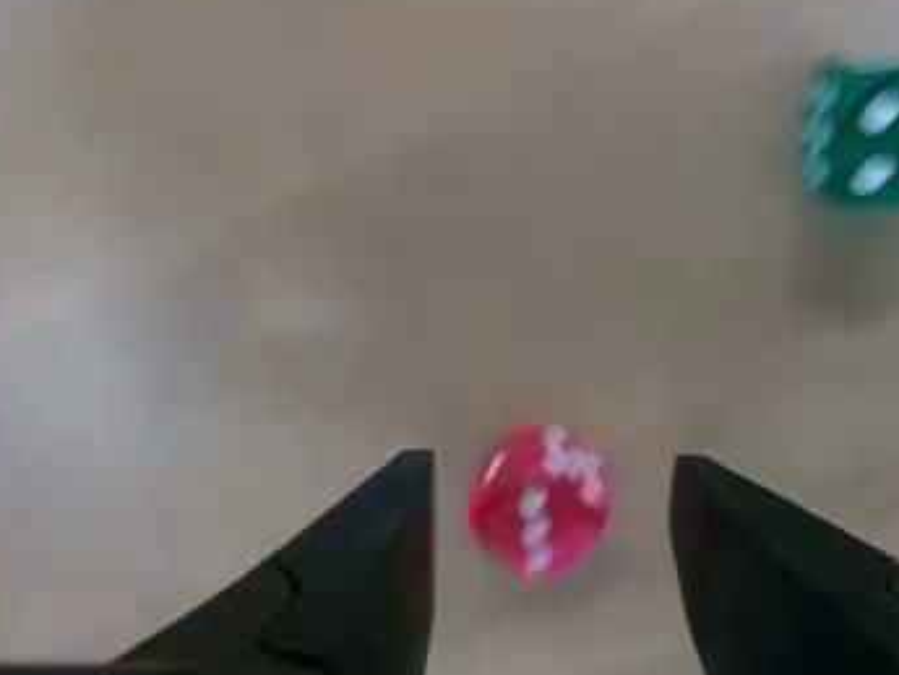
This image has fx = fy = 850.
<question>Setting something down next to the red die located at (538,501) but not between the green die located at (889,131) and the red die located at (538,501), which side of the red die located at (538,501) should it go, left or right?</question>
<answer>left</answer>
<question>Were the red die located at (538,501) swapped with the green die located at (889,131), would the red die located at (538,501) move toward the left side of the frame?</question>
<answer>no</answer>
